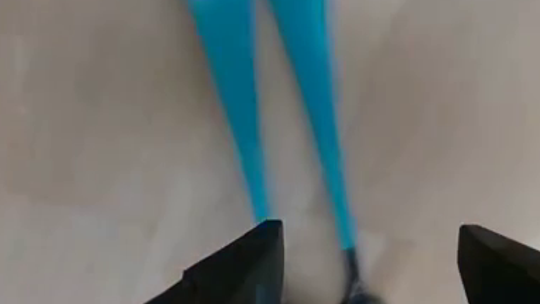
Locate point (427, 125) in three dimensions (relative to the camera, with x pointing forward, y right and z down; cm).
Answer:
(15.0, 5.4, -0.9)

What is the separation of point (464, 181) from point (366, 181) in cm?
3.7

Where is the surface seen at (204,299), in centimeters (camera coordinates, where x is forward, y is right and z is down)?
(6.8, -0.9, 2.1)

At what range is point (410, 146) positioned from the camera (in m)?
0.153

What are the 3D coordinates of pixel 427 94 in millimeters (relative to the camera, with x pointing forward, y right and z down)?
(146, 52, -19)

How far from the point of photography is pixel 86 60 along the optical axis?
135 millimetres

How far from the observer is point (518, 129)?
0.506 ft

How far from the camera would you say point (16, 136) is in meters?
0.140

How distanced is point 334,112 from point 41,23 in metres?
0.085

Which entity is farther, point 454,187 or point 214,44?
point 454,187

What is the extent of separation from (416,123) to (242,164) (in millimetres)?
59

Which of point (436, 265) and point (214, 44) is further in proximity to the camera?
point (436, 265)

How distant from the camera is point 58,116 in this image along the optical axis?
0.458 feet

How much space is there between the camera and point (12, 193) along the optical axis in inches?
5.77

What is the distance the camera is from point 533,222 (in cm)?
16.9

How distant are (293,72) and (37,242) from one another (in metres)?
0.096

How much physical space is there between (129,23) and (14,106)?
0.132 ft

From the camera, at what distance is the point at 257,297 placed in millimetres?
86

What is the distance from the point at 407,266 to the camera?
0.560 feet

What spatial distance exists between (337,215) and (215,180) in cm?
4.4
